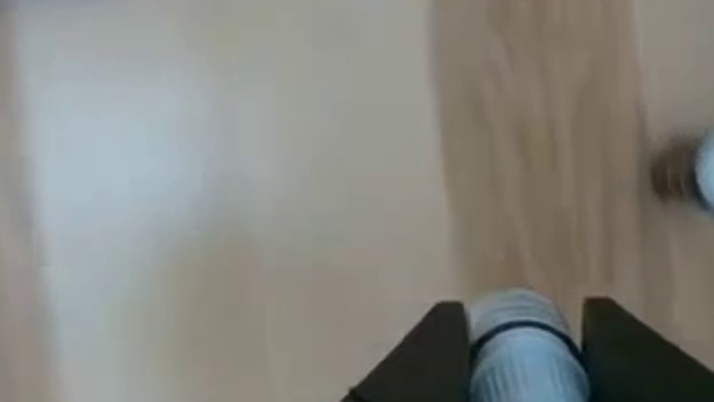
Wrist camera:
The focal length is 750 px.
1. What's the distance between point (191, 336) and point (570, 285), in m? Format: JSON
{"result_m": 0.09}
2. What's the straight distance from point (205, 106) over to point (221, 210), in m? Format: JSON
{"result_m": 0.02}
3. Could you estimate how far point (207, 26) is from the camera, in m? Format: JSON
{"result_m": 0.17}
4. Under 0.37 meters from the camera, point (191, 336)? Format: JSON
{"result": true}
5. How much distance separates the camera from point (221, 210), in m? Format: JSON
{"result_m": 0.17}
